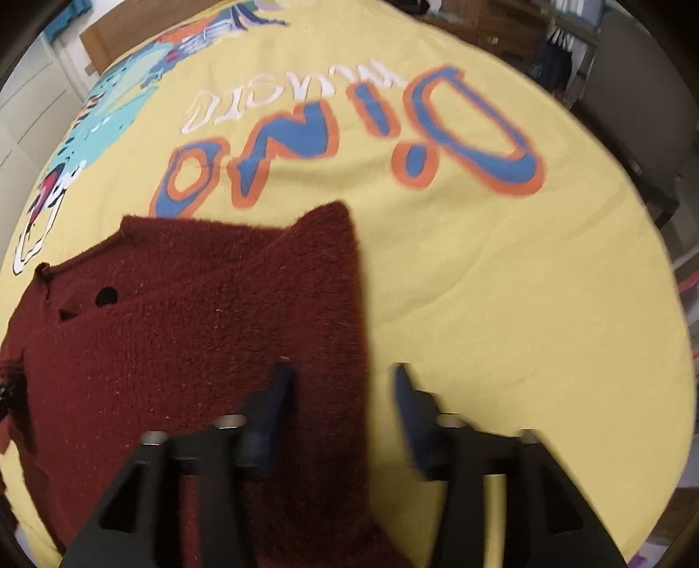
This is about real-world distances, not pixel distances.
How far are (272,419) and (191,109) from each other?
0.373 meters

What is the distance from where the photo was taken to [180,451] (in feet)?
0.202

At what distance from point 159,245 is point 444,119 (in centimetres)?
25.7

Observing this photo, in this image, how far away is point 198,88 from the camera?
0.275 m

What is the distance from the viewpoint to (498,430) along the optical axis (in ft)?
0.374

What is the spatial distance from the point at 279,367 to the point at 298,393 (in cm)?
1.4

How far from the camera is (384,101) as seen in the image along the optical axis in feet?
0.686

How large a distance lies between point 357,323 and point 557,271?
14.1cm

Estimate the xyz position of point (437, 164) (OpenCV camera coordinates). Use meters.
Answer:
(0.064, -0.092, 0.160)

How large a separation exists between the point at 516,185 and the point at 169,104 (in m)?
0.470

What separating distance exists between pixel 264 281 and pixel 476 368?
11.8cm

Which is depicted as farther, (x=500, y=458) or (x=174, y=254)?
(x=174, y=254)

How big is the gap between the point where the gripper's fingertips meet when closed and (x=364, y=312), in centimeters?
3.3

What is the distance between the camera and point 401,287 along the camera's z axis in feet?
0.469

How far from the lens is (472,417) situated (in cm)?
11.8

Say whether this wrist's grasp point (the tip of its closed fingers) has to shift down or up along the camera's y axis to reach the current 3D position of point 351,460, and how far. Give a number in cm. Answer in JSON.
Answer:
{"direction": "down", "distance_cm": 3.3}

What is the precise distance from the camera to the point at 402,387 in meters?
0.103

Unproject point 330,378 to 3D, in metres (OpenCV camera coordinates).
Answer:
(-0.005, 0.032, 0.109)

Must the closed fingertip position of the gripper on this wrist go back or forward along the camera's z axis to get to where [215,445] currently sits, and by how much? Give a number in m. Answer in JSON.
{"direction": "back", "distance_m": 0.066}

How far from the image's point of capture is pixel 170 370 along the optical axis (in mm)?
121

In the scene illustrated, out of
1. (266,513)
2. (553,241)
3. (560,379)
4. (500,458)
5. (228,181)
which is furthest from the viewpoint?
(228,181)

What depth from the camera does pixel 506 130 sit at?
0.624 ft

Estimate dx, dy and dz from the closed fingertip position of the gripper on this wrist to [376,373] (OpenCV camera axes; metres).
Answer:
(0.015, 0.000, 0.001)

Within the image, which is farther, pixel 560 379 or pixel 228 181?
pixel 228 181

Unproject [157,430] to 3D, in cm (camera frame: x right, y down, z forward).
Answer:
(-10.3, 7.2, 11.1)

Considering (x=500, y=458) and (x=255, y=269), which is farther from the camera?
(x=255, y=269)

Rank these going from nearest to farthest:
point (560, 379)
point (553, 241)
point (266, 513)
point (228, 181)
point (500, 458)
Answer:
point (500, 458)
point (266, 513)
point (560, 379)
point (553, 241)
point (228, 181)
